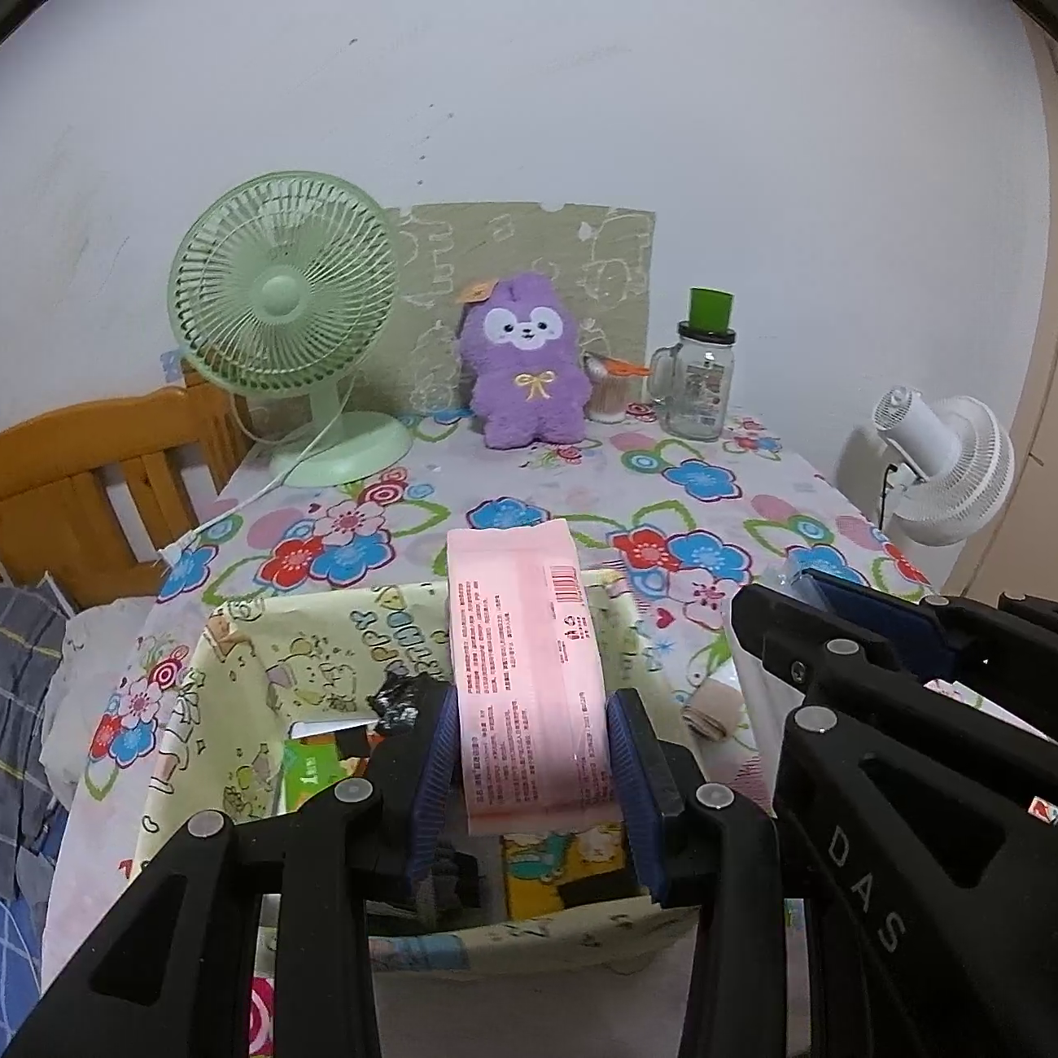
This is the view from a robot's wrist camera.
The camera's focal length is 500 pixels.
If the aim is to nudge the pink packet at (525, 659) so it ends up further from the green desk fan, should the gripper contact the pink packet at (525, 659) on its right or left side from the camera's perspective?
=> left
Trimming the picture from its right side, which would disappear sooner: the pink packet at (525, 659) or the green lid?
=> the green lid
Would a robot that believes the green desk fan is further right than the green lid in this view be mistaken?
=> yes
Would the pink packet at (525, 659) need a longer hook than the green lid to pull it in to the camera?
=> no
